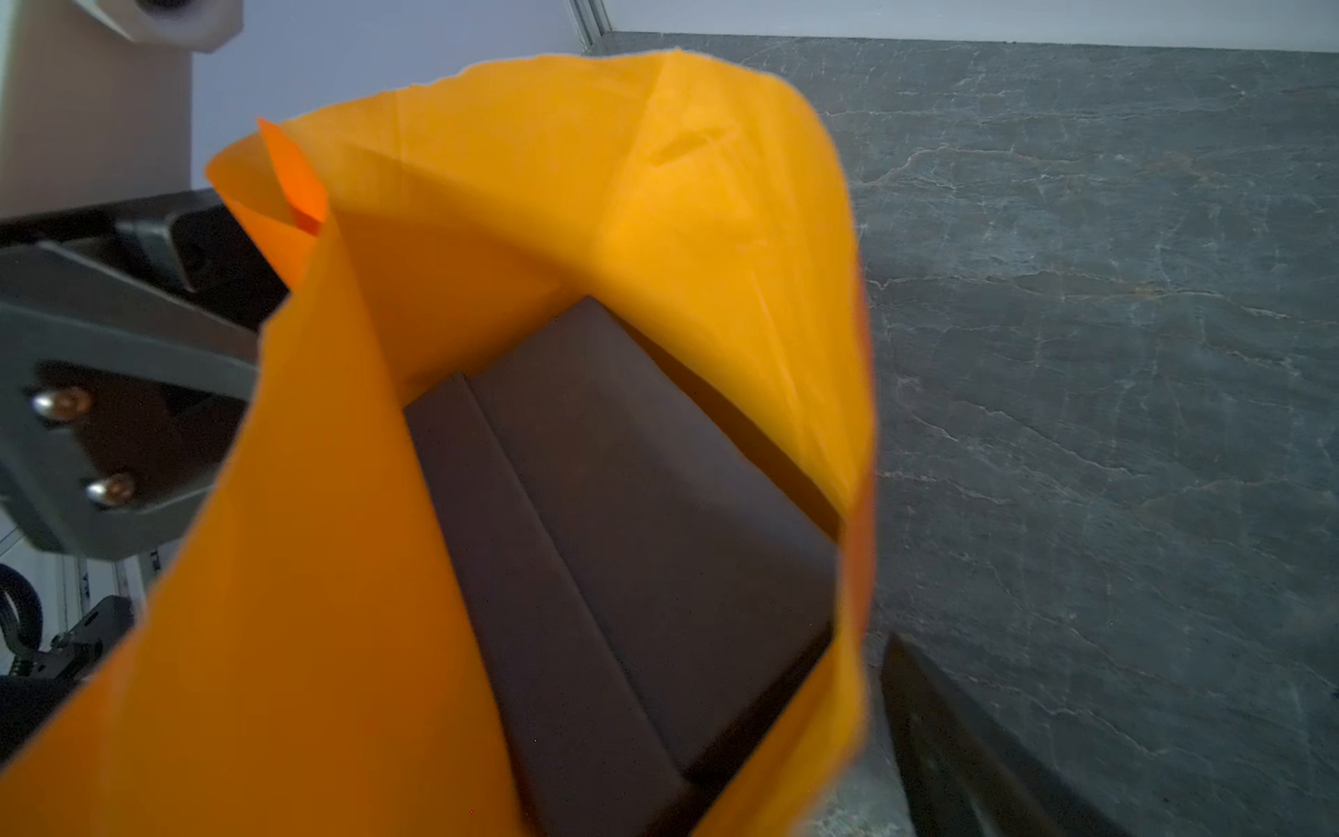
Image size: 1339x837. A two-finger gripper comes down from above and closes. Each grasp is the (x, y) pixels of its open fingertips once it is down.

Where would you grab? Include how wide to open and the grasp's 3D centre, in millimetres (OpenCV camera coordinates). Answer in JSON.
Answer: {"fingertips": [[776, 560], [928, 594]], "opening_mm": 26, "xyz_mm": [31, 29, 85]}

